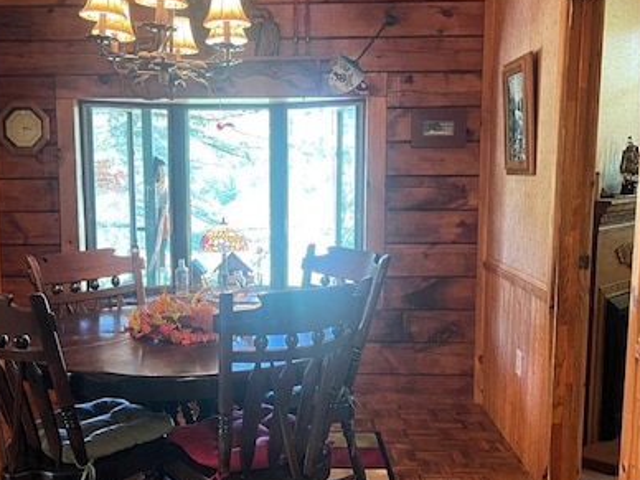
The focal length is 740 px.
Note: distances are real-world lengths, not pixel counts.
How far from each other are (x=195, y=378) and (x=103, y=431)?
1.31 ft

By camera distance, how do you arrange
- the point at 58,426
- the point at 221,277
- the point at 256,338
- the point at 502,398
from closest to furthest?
1. the point at 256,338
2. the point at 58,426
3. the point at 221,277
4. the point at 502,398

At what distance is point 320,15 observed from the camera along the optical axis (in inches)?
155

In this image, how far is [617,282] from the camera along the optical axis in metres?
3.44

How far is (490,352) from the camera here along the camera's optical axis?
389cm

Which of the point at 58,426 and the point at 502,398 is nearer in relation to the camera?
the point at 58,426

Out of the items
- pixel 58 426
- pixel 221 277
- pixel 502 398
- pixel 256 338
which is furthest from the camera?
pixel 502 398

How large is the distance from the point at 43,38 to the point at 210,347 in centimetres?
238

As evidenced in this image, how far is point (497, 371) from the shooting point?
12.3ft

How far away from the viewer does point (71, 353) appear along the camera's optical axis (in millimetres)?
2236

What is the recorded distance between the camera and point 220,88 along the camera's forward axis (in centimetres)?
394

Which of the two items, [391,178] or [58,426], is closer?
[58,426]

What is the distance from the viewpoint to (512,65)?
3.45 meters

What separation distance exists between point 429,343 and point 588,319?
1.27m

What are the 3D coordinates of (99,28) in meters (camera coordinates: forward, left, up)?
(2.34, 0.70, 0.67)

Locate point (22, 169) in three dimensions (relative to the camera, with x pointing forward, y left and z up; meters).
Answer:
(3.95, 1.61, 0.38)

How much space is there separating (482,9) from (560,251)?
5.28ft

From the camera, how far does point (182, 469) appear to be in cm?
210

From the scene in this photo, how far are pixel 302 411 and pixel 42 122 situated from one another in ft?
8.63

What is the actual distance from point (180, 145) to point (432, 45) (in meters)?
1.50

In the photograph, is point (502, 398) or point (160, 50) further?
point (502, 398)

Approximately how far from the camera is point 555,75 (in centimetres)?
296

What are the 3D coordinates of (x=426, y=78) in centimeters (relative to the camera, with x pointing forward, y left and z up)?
(396, -55, 84)
